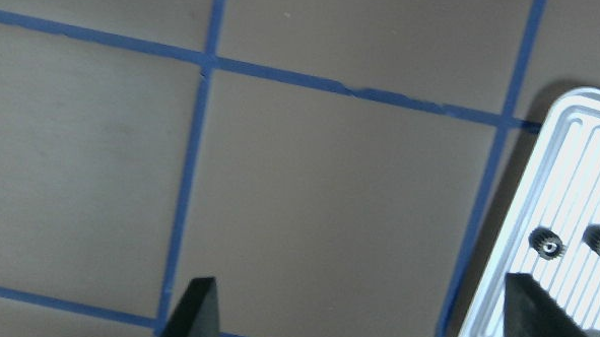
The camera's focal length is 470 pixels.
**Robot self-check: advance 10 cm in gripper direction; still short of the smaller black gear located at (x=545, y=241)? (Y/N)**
Y

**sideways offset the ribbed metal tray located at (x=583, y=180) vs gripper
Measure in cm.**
19.9 cm right

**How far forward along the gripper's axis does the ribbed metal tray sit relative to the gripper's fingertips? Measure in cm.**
about 22.3 cm

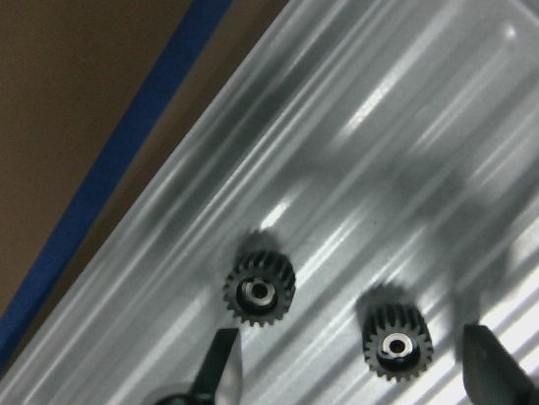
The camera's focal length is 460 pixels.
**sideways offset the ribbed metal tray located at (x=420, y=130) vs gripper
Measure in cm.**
2.0 cm right

